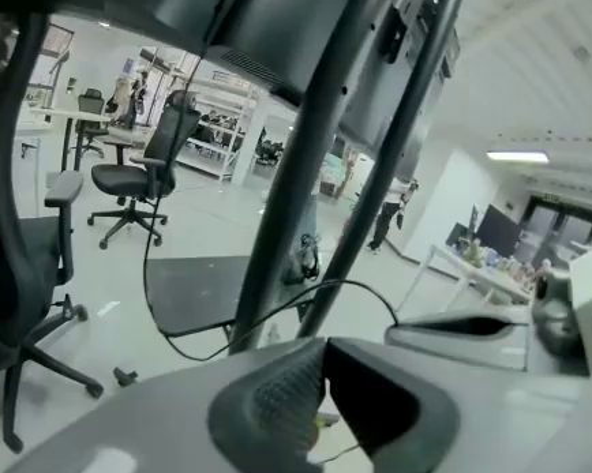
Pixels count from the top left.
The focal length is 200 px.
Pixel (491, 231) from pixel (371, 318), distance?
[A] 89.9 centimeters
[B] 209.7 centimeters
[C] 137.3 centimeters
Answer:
C
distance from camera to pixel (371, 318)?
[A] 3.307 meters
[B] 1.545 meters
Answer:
B
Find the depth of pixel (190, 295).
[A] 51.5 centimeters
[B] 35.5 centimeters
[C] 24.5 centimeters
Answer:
B
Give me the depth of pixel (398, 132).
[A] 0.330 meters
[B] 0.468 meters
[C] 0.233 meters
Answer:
A
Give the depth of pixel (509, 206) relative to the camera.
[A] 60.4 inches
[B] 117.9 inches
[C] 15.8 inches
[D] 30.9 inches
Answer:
B
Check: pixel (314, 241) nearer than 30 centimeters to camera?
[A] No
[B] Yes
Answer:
A
